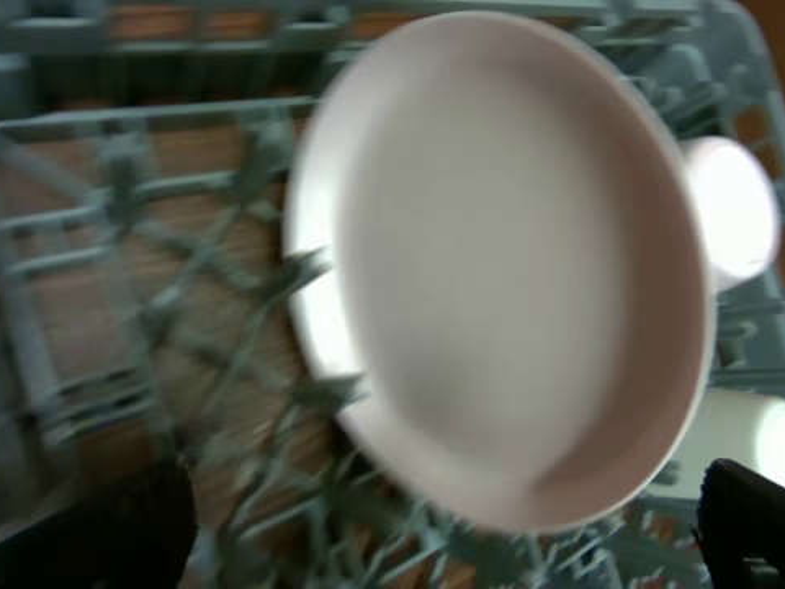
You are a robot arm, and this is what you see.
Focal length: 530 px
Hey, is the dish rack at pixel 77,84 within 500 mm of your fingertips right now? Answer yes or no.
Yes.
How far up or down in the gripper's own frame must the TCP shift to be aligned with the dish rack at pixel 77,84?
59 mm up.
